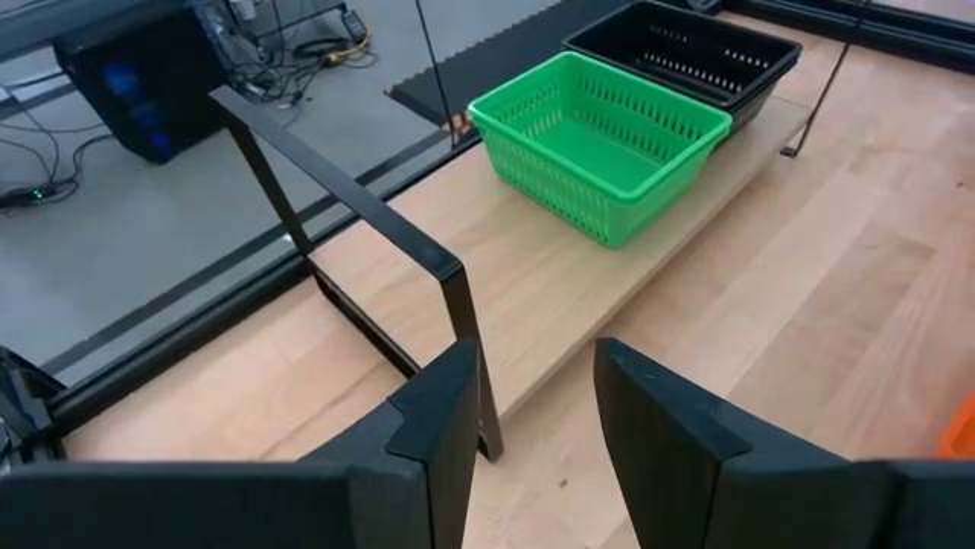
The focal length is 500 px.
Select the object farther from the gripper's fingertips: the black basket at x=719, y=61 or the green basket at x=600, y=142.
black basket
Which lateral direction should the end effector move to get clear of the black frame bar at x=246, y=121?
right
If the black frame bar is the reference, is the black basket at x=719, y=61 farther from the camera or closer?
farther
